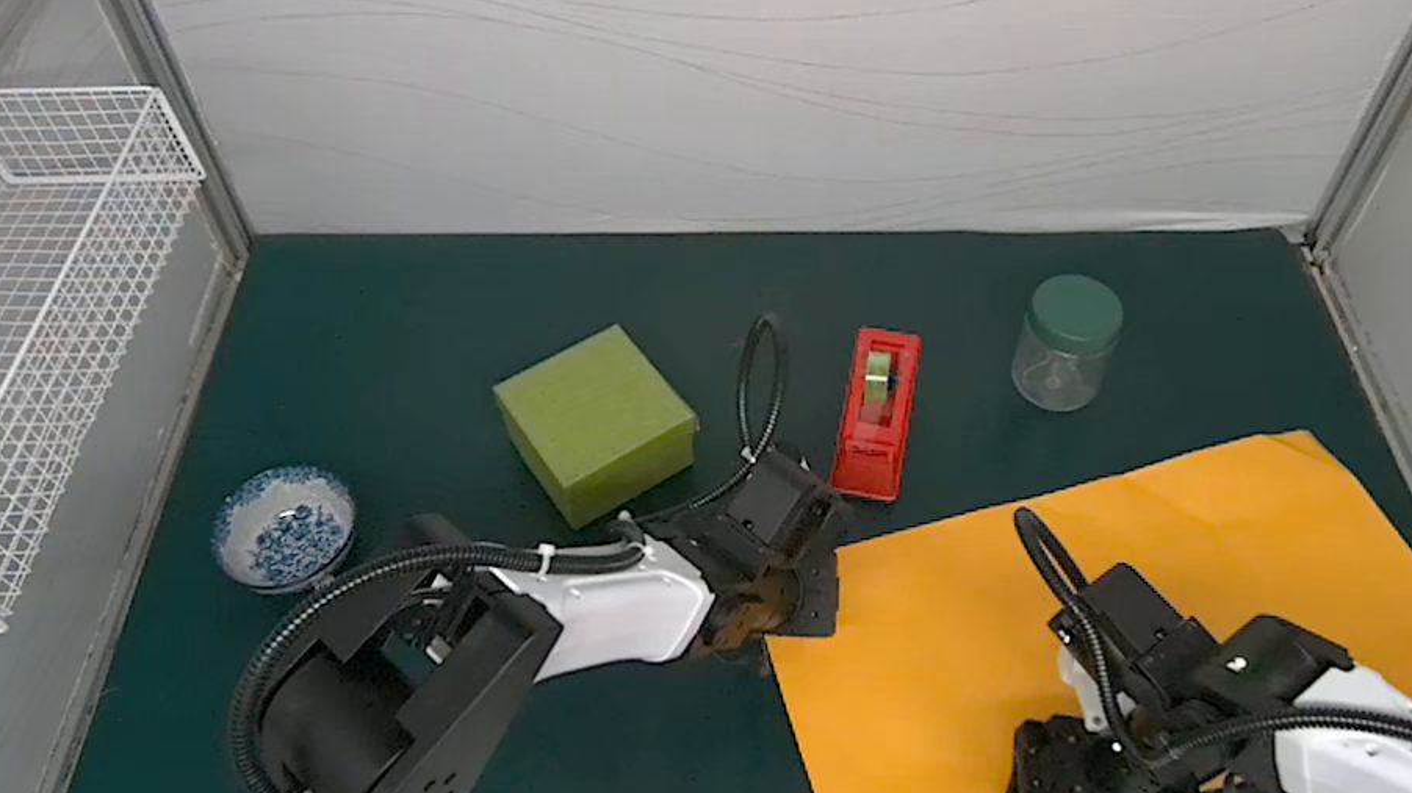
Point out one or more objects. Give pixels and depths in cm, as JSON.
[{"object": "glass jar green lid", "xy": [1066, 330], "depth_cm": 103.5}, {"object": "red tape dispenser", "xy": [872, 457], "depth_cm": 99.3}]
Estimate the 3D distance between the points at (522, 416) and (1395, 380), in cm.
88.3
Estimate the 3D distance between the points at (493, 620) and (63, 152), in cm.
54.2
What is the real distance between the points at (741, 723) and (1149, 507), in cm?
41.5
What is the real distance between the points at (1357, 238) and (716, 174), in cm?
70.5
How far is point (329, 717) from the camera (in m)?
0.499
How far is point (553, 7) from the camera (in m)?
1.054
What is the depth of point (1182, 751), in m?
0.602
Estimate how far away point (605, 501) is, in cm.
101.3
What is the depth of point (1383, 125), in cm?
114.7
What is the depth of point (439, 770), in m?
0.485
